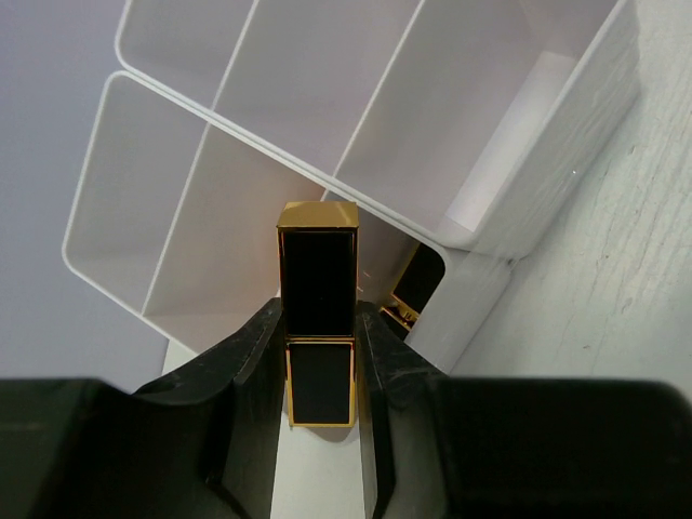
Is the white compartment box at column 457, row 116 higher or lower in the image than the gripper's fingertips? Higher.
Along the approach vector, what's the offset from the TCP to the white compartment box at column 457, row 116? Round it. 8 centimeters.
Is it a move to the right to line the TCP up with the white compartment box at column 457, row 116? Yep.
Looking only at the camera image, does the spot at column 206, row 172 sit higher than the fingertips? Yep.
